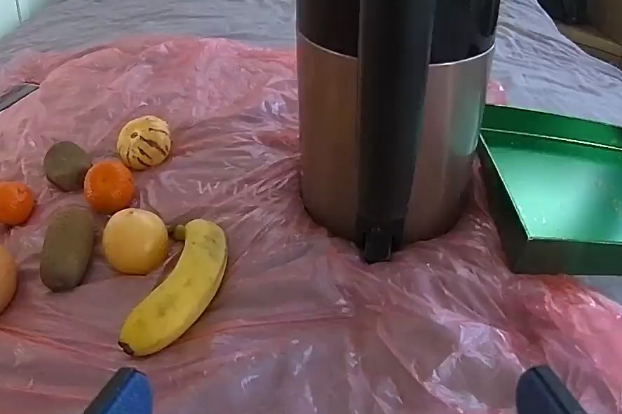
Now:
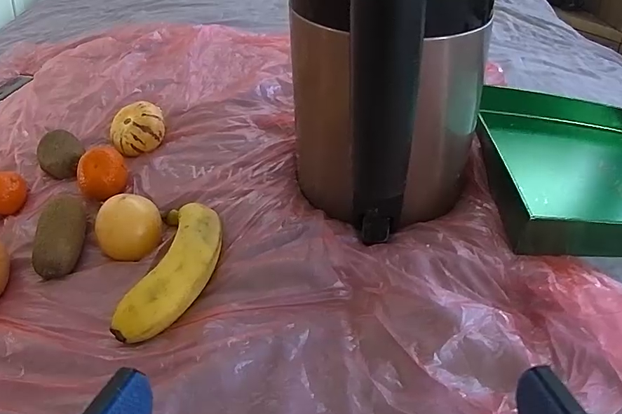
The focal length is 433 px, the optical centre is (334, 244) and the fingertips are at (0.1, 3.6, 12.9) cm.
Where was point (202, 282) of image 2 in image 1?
[208, 297]
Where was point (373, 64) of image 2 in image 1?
[379, 93]
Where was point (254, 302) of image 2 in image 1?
[260, 318]
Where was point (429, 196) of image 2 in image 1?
[431, 215]
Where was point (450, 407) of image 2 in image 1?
out of view
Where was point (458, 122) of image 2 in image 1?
[461, 143]
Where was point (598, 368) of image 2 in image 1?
[592, 385]
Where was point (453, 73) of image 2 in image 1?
[456, 97]
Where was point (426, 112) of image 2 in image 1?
[430, 136]
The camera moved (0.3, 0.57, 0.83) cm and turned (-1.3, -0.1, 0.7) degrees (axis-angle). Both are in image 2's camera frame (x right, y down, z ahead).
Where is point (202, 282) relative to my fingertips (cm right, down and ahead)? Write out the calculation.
Match in image 1: (208, 297)
Lens distortion: small
With the camera's turn undone = (208, 297) rotated by (1.3, 0.1, -0.7) degrees = (210, 289)
Parallax in x = 210 - 202 = 8 px, too small to triangulate
Depth by eye ~ 26.1 cm
Right of the camera ~ -8.3 cm
Down from the camera ~ 2.4 cm
Offset = (right, down, depth) - fingertips = (-8.3, 2.4, 26.1) - (0.1, 3.6, 12.9) = (-8.4, -1.2, 13.2) cm
Would closing now pinch that exact spot? no
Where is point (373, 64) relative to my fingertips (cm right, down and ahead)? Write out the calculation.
Match in image 1: (379, 93)
Lens distortion: too large to triangulate
Depth by eye ~ 16.8 cm
Right of the camera ~ 1.6 cm
Down from the camera ~ -7.5 cm
Offset = (right, down, depth) - fingertips = (1.6, -7.5, 16.8) - (0.1, 3.6, 12.9) = (1.5, -11.1, 3.9) cm
Would closing now pinch that exact spot? no
